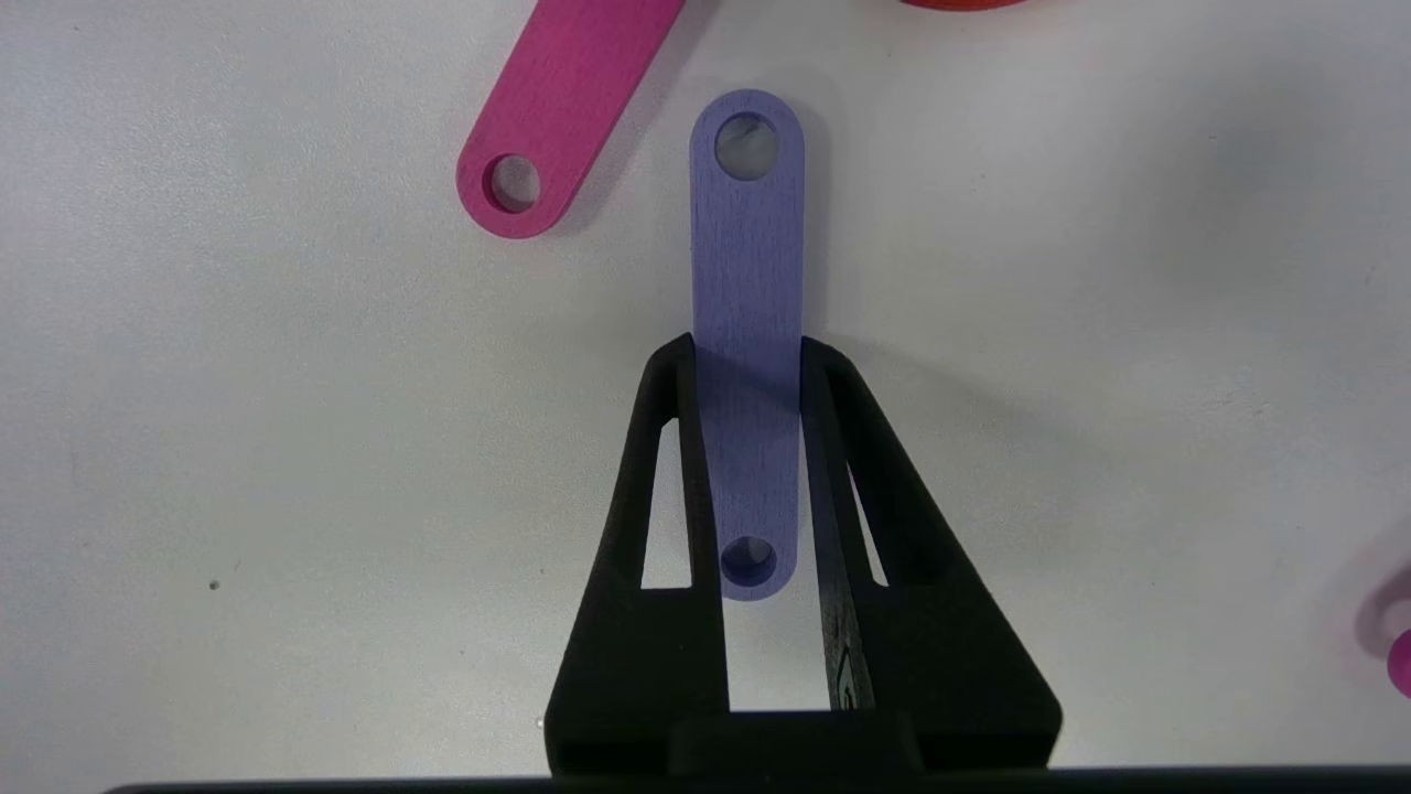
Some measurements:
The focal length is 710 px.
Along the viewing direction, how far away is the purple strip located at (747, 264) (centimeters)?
10.8 centimeters.
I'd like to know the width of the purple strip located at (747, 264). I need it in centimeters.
1.6 centimeters.
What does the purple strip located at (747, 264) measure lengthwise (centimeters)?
8.4 centimeters.
